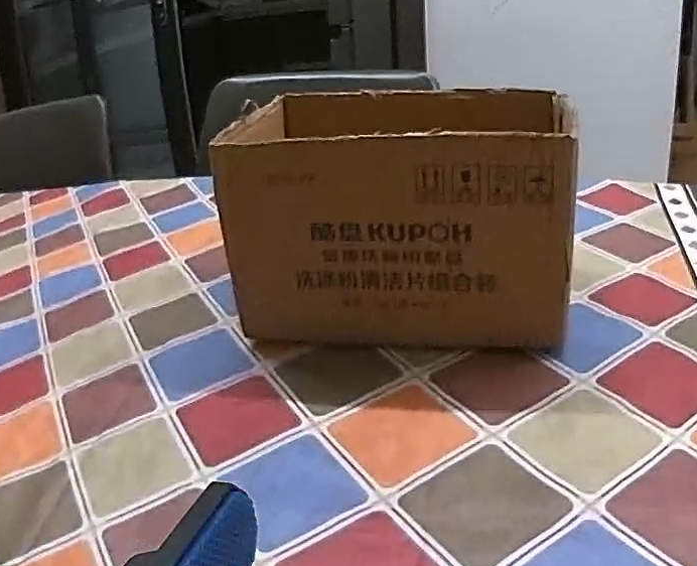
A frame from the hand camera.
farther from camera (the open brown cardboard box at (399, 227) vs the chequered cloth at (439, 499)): the open brown cardboard box
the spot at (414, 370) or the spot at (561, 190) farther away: the spot at (414, 370)
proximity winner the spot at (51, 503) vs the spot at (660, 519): the spot at (660, 519)
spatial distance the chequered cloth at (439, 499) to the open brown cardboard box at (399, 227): 164 millimetres
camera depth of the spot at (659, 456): 306 millimetres
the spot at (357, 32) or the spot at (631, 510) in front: the spot at (631, 510)
